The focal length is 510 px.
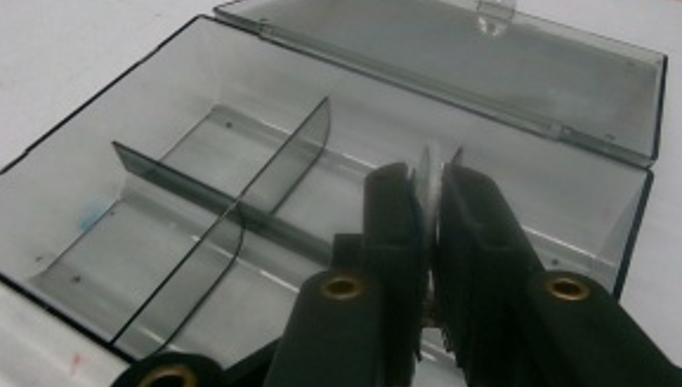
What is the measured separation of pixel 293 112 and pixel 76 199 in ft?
0.302

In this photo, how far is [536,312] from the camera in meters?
0.065

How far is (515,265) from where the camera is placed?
0.073 meters

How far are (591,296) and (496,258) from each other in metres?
0.014

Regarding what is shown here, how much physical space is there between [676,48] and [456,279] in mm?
250

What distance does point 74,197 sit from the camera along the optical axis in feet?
0.642

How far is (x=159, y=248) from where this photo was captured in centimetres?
20.0

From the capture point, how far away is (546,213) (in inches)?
7.44

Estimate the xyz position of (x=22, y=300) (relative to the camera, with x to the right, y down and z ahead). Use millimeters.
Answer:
(-113, 38, 193)

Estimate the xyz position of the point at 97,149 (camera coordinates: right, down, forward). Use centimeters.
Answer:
(-8.9, -1.6, 19.7)

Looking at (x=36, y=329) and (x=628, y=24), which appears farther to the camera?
(x=628, y=24)

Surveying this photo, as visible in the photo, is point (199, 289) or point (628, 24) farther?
point (628, 24)

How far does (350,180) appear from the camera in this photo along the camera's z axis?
0.210 meters

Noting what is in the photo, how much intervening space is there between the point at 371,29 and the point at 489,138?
12.1 cm

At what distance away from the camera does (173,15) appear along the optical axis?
0.973ft

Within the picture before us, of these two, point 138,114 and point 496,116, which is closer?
point 496,116

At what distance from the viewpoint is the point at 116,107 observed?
7.76 inches

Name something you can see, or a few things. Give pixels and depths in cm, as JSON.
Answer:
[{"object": "box", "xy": [60, 187], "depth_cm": 18.9}]
